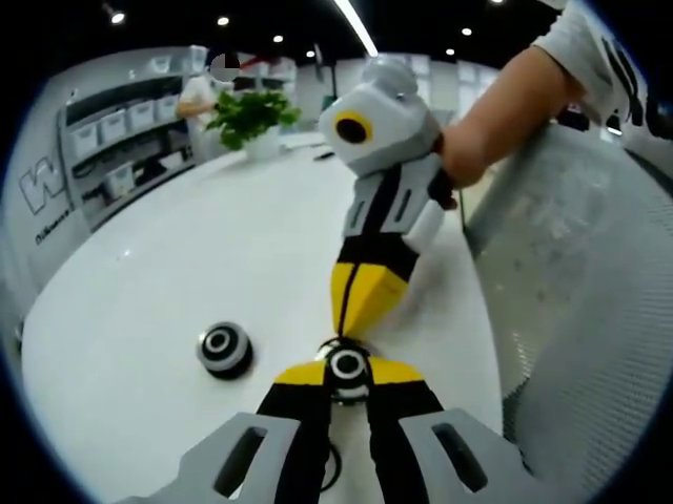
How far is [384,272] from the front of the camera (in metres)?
0.120

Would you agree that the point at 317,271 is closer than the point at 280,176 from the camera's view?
Yes

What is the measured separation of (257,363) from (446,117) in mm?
1054

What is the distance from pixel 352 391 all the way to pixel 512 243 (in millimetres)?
234

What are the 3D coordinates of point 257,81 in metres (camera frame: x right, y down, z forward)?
(-1.309, -2.678, 2.419)

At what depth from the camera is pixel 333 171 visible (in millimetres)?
511

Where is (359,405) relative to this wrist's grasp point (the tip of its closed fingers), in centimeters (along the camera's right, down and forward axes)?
(0.6, 3.2, 0.0)

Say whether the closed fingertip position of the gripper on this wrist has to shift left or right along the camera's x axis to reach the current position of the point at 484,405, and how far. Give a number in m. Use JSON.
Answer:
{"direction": "right", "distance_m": 0.088}

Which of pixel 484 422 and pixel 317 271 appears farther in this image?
pixel 317 271

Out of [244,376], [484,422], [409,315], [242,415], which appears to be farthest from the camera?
[409,315]

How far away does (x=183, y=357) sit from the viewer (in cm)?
13.7

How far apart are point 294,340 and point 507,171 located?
0.974ft

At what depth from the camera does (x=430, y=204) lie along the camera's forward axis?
121 millimetres

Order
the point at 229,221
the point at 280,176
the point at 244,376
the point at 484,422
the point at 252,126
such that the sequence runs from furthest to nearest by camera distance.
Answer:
the point at 252,126 > the point at 280,176 > the point at 229,221 > the point at 244,376 > the point at 484,422

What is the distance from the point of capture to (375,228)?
154mm

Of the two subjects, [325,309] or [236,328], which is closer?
[236,328]

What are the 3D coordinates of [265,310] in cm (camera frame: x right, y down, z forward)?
(-6.7, 4.5, 18.1)

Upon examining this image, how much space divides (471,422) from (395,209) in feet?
0.399

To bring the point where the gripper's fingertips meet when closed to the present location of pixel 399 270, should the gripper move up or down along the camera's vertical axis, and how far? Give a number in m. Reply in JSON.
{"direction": "up", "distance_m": 0.051}

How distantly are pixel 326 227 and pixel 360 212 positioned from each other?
12.6 cm

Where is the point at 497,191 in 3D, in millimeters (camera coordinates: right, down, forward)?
(195, -84, 225)

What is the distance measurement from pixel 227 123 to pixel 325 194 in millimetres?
566

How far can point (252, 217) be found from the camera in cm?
33.3

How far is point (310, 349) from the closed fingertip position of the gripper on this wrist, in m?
0.044

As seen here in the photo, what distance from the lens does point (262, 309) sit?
0.182 meters

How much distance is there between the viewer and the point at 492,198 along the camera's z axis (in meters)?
0.234

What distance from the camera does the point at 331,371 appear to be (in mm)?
118
